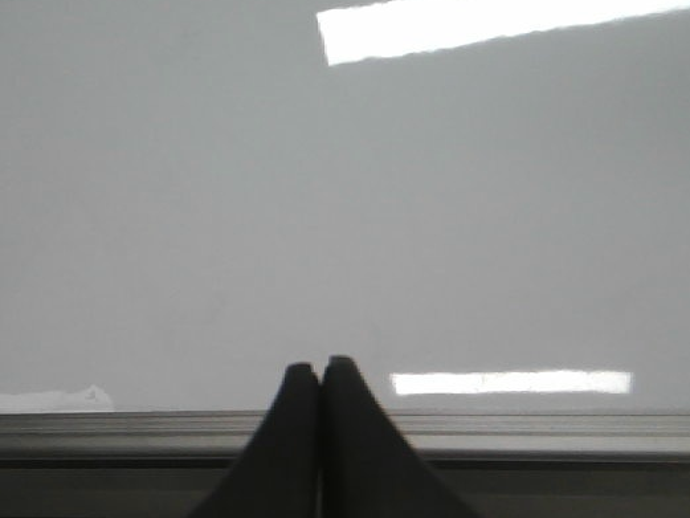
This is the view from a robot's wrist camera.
Point to an edge strip.
(556, 428)
